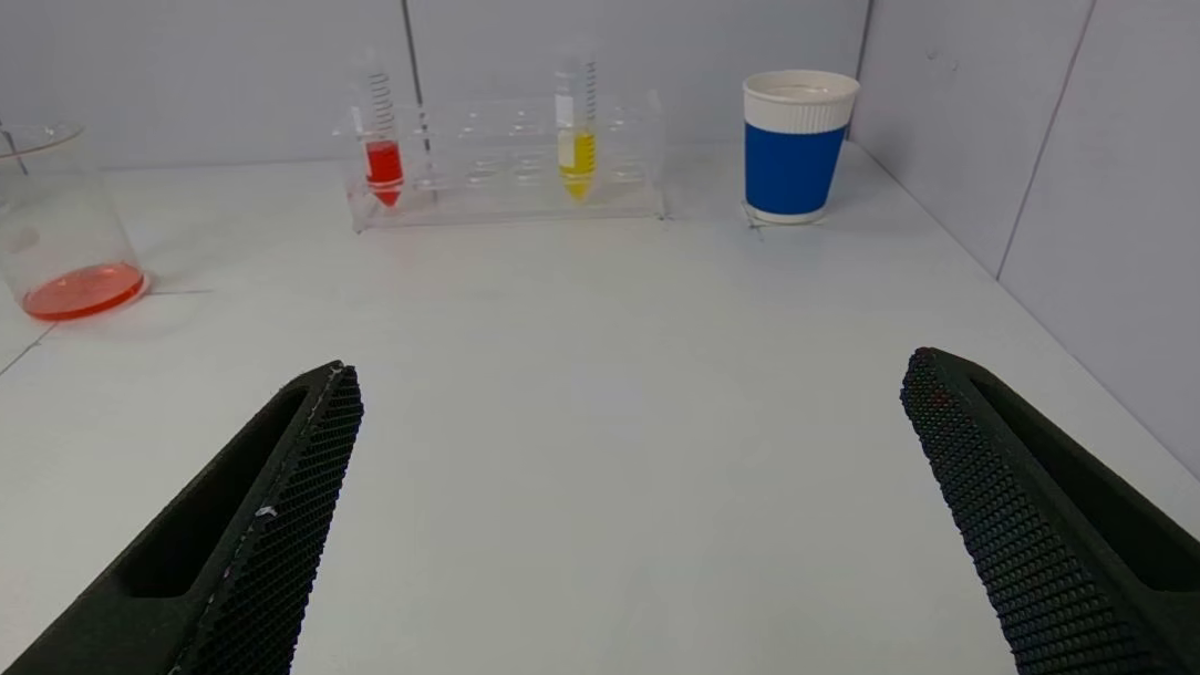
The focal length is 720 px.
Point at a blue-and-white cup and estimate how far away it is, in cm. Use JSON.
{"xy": [799, 162], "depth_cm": 49.0}
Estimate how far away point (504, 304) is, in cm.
44.9
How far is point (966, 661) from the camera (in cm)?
23.9
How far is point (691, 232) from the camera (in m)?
0.523
